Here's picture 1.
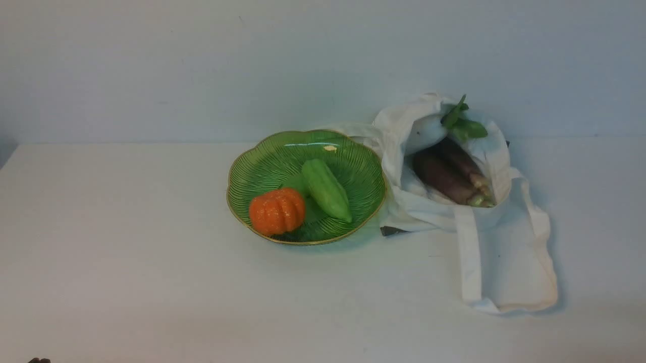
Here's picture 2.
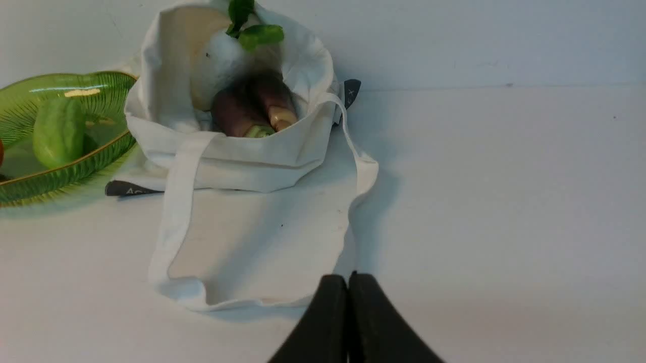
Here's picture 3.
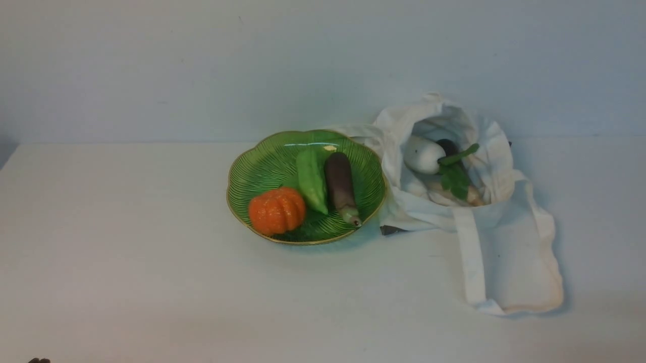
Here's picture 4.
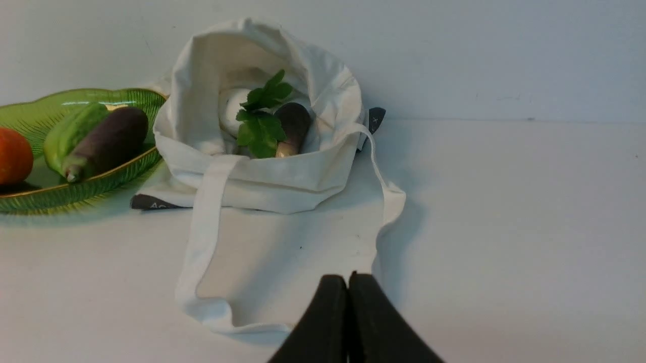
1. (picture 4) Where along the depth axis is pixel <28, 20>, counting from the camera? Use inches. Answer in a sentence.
I'd estimate 21 inches.
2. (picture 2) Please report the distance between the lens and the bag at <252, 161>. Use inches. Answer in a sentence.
The bag at <252, 161> sits about 15 inches away.
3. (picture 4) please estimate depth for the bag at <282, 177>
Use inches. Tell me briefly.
Somewhere near 15 inches.
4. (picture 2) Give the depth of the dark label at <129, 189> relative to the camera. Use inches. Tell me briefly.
Depth: 16 inches.
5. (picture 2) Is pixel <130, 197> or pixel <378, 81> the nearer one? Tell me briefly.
pixel <130, 197>
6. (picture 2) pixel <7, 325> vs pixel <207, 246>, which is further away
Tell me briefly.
Looks like pixel <207, 246>.
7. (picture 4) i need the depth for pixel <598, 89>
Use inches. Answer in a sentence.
I'd estimate 21 inches.
